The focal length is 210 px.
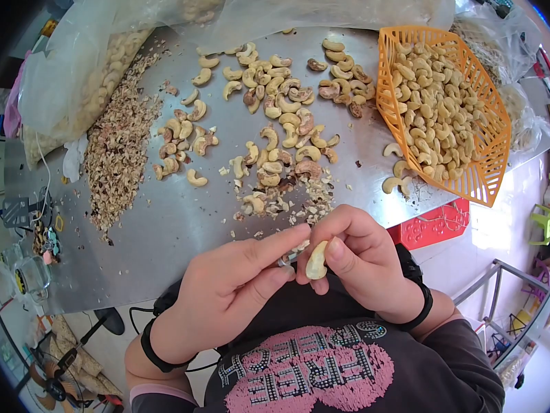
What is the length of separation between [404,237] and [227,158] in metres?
0.455

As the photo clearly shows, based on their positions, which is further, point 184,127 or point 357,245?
point 184,127

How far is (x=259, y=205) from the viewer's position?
224 millimetres

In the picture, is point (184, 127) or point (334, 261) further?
point (184, 127)

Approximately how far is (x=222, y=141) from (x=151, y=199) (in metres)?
0.116

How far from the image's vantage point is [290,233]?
0.136 meters

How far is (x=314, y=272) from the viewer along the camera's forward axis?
13.7cm

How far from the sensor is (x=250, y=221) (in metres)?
0.235

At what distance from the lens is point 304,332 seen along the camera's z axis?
217mm

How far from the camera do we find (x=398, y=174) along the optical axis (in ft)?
0.718

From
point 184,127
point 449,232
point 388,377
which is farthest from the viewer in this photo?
point 449,232

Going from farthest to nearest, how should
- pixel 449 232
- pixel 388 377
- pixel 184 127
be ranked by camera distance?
pixel 449 232 > pixel 184 127 > pixel 388 377

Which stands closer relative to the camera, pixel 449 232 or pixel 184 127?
pixel 184 127

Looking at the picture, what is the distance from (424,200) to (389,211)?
57 millimetres

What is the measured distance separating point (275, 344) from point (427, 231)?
479mm

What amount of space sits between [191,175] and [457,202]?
0.629m

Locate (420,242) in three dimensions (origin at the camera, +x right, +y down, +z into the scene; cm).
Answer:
(38.0, 9.0, 45.4)

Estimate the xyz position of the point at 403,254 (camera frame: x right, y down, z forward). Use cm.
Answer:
(16.0, 5.8, 22.4)

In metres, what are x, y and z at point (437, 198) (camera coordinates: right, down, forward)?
(0.219, -0.014, 0.226)

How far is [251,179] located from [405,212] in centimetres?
19.1

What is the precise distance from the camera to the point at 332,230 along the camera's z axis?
140 mm

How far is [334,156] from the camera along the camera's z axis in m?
0.217

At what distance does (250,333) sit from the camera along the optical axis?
0.831 ft
